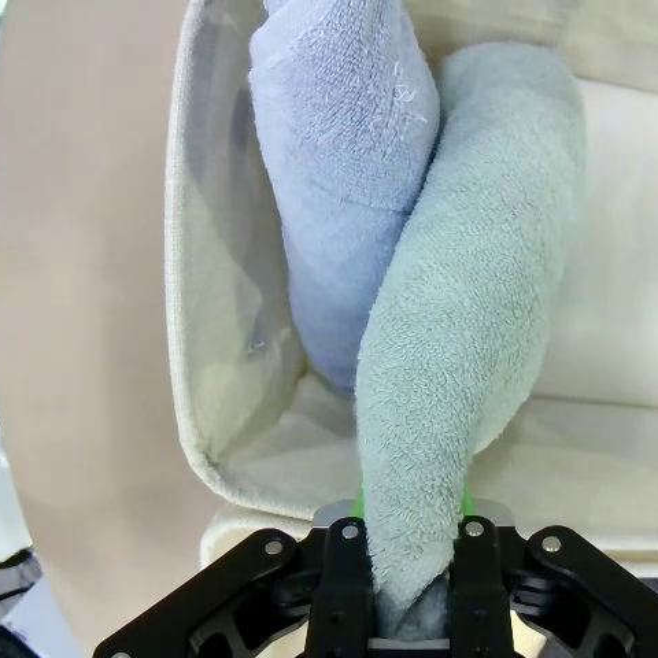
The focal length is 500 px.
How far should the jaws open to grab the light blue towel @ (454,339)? 5.2 cm
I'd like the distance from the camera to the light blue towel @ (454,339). 12.4 cm
